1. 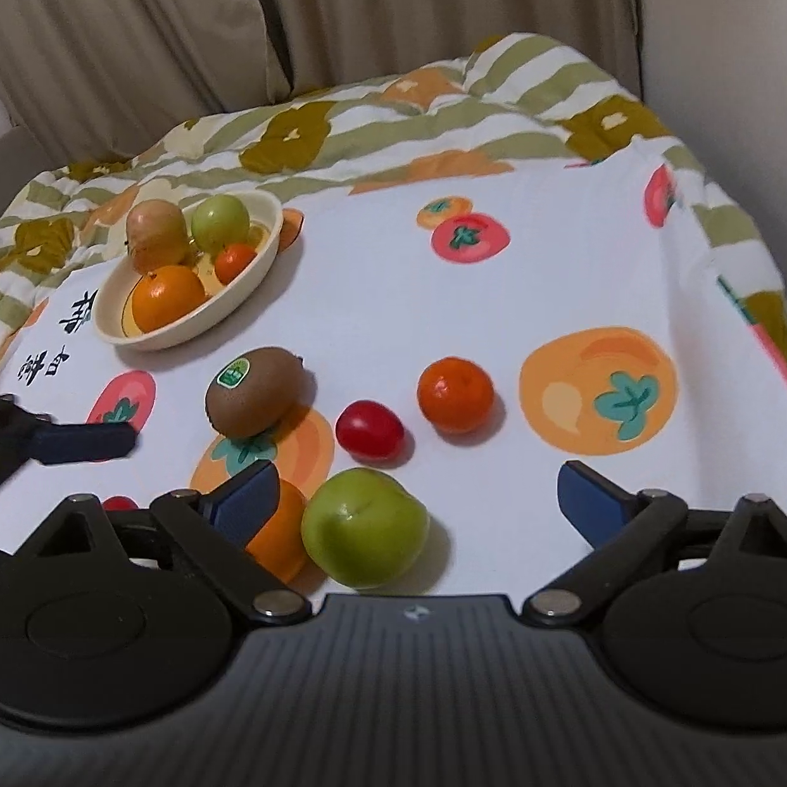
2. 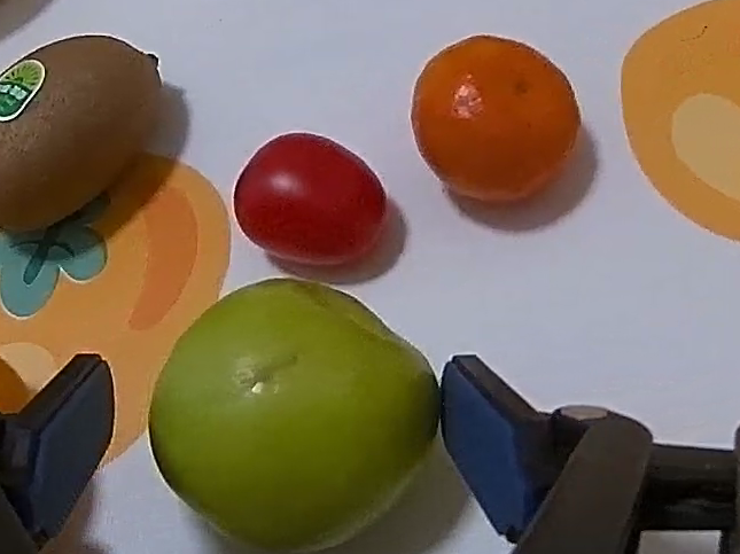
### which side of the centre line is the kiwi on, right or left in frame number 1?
Left

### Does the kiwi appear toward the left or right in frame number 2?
Left

